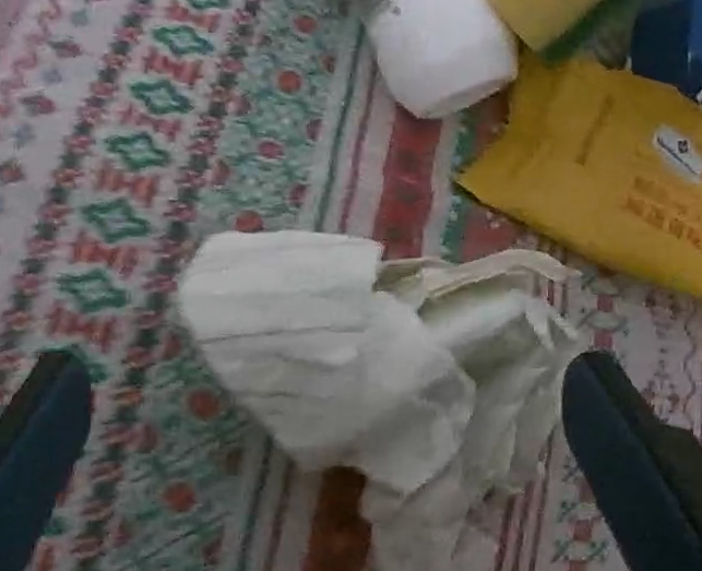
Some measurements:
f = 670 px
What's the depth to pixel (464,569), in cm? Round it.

15 centimetres.

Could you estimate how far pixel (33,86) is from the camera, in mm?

147 millimetres.

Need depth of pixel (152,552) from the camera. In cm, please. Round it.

13 centimetres.

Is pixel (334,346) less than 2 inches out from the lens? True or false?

False.

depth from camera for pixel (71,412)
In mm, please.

98 millimetres.

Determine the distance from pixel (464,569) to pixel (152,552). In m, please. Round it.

0.07 metres.

